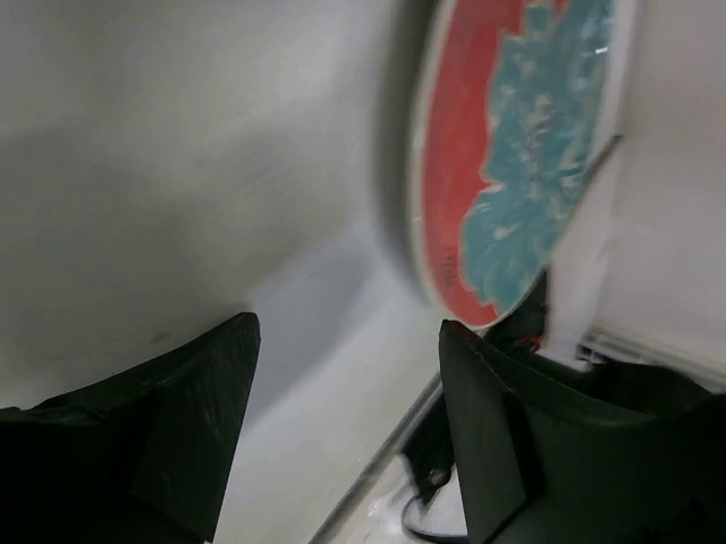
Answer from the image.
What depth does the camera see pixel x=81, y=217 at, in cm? 10.3 cm
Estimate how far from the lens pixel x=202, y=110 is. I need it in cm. 11.8 cm
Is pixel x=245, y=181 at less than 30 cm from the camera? Yes
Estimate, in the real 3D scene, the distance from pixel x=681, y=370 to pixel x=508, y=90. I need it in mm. 548 mm
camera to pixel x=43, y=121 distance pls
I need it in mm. 93 mm
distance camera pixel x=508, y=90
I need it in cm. 22.6 cm
